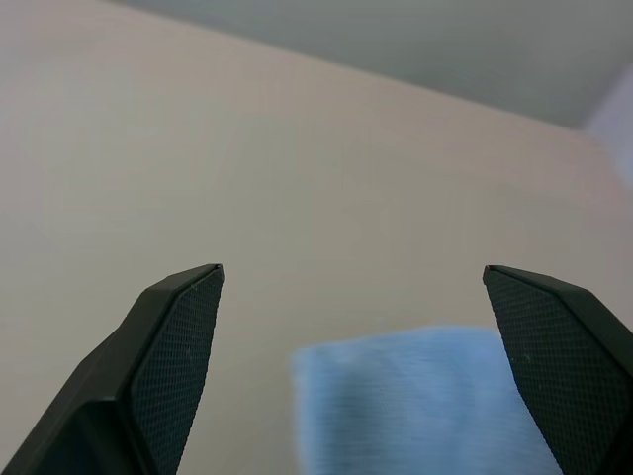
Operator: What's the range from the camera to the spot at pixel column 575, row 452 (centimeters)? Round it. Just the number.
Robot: 7
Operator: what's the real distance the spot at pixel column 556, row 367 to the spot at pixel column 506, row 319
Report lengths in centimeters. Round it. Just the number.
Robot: 2
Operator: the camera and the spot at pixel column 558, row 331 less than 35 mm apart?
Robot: no
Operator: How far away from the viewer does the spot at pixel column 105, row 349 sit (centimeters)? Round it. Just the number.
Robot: 6
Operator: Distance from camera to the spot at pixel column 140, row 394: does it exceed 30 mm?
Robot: yes
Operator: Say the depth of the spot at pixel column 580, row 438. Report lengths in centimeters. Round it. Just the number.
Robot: 7
